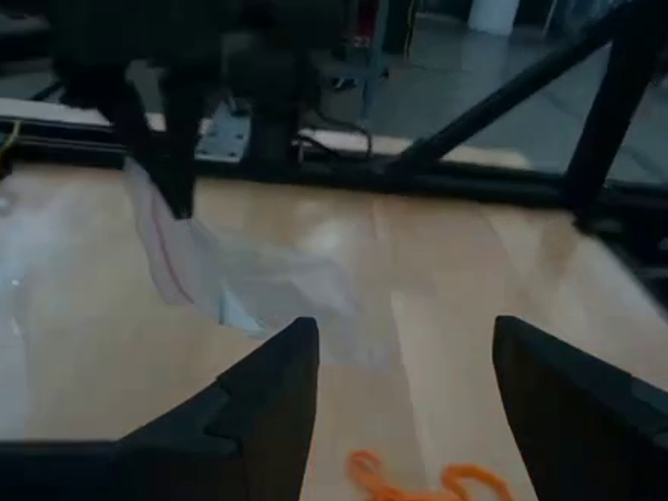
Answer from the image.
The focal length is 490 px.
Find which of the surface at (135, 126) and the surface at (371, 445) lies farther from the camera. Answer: surface at (371, 445)
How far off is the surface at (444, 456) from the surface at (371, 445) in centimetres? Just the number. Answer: 4
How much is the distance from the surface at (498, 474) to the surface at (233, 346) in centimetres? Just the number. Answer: 18
